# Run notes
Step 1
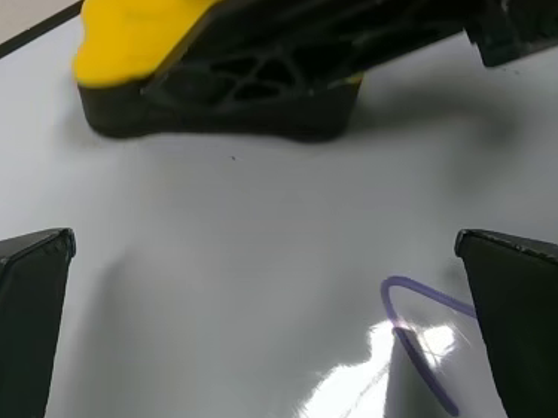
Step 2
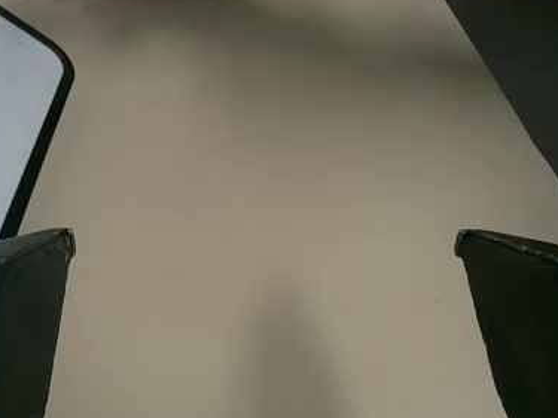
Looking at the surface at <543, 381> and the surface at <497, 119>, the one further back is the surface at <497, 119>.
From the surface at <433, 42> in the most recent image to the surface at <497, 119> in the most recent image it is 6.9 cm.
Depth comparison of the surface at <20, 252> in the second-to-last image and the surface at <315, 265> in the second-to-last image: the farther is the surface at <315, 265> in the second-to-last image.
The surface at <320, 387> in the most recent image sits 16.0 cm from the camera.
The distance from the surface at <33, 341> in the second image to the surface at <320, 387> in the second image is 9.8 cm.
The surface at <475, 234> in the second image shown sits 10.3 cm from the camera.
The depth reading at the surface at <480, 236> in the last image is 10.0 cm.
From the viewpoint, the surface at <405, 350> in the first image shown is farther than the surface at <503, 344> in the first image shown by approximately 2.4 cm.
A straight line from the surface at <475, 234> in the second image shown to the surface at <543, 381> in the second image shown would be 2.8 cm long.
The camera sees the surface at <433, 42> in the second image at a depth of 31.8 cm.
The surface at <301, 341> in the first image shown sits 11.8 cm from the camera.
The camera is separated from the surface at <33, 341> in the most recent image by 7.9 cm.
